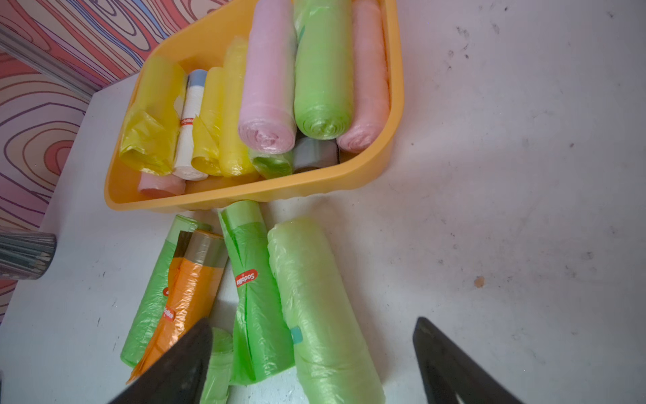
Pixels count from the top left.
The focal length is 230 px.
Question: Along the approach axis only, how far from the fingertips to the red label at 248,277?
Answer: 9.0 centimeters

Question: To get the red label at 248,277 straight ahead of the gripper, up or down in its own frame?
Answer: Down

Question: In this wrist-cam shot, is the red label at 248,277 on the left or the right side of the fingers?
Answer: Left

